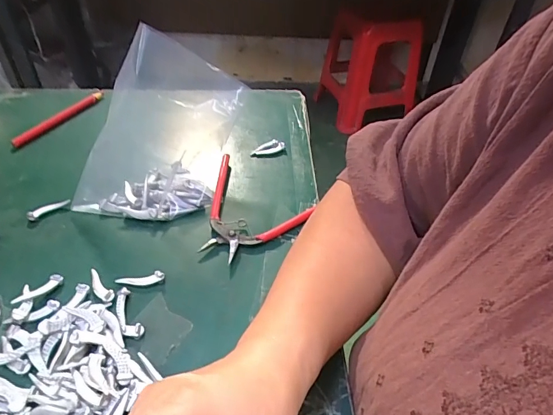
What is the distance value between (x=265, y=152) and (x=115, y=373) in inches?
11.22

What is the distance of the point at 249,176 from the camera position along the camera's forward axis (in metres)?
0.441

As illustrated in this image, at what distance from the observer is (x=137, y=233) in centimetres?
37.6

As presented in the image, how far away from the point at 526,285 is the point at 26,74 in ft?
5.628

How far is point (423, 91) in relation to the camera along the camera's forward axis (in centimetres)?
238.8

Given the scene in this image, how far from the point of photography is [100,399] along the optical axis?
0.818ft

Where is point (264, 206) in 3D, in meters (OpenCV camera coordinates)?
(-0.012, -0.001, 0.412)

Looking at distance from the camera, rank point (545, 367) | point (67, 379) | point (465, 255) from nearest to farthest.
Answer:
point (545, 367), point (465, 255), point (67, 379)

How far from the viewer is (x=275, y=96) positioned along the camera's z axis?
1.870 ft

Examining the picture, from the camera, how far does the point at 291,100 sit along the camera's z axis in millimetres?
564

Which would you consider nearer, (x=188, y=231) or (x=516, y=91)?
(x=516, y=91)

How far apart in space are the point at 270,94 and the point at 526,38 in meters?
0.402

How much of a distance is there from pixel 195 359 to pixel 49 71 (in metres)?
1.692

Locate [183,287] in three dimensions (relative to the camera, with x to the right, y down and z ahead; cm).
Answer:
(-7.8, 6.8, 33.6)

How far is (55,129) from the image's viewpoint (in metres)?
0.489

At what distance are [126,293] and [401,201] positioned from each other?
22.4cm

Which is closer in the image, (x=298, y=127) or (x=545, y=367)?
(x=545, y=367)

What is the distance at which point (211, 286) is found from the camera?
0.338 meters

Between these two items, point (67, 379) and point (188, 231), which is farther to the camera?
point (188, 231)

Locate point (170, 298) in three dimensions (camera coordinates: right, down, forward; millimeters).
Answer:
(-87, 74, 328)

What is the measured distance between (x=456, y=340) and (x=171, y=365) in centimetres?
19.8

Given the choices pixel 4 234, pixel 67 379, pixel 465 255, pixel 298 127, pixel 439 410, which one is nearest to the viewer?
pixel 439 410

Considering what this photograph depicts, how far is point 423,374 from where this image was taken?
182mm
